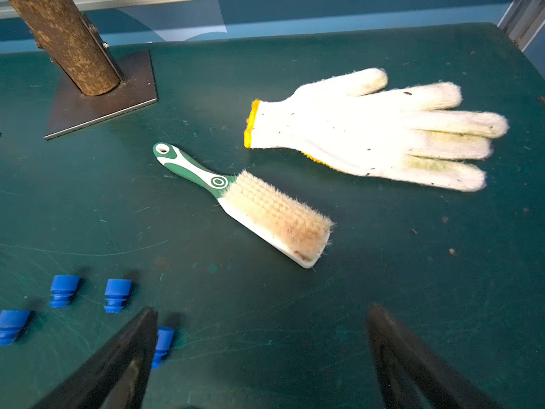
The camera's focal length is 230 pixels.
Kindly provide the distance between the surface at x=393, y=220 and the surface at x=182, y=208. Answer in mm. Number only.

180

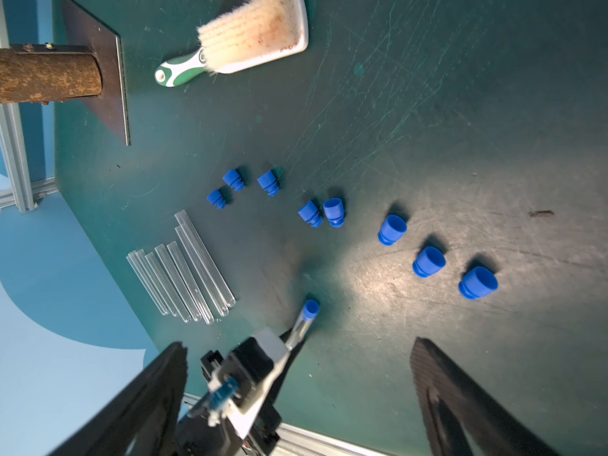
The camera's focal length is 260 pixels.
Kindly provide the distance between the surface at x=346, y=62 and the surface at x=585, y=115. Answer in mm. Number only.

125

